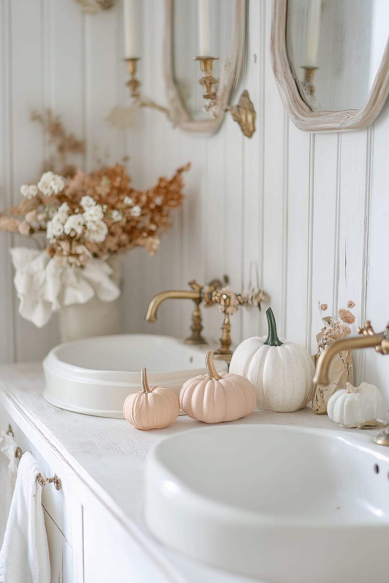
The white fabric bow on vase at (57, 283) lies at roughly 79.9 inches from the camera.
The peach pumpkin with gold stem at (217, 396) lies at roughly 61.8 inches from the camera.
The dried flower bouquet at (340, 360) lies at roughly 63.2 inches from the camera.
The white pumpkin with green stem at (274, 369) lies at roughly 64.3 inches from the camera.
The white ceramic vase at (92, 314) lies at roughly 83.8 inches from the camera.
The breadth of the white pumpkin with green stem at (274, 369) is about 6.1 inches.
